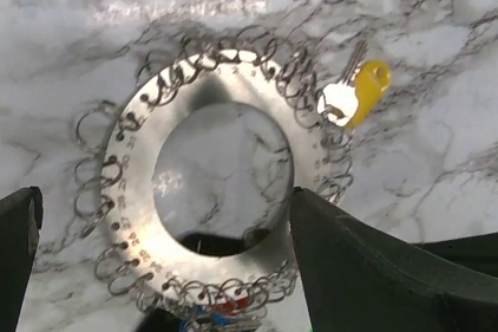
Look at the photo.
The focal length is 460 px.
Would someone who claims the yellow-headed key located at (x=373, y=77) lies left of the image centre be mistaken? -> yes
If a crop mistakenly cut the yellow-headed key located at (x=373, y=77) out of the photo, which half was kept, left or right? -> left
